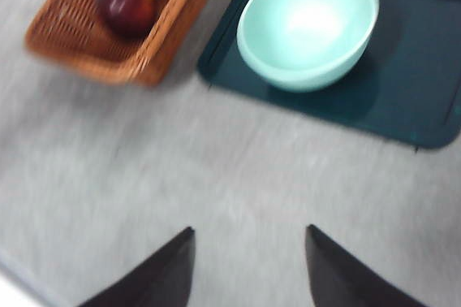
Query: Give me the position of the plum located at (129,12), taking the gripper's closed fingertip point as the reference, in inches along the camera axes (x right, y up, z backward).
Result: (-5.2, 7.2, -11.3)
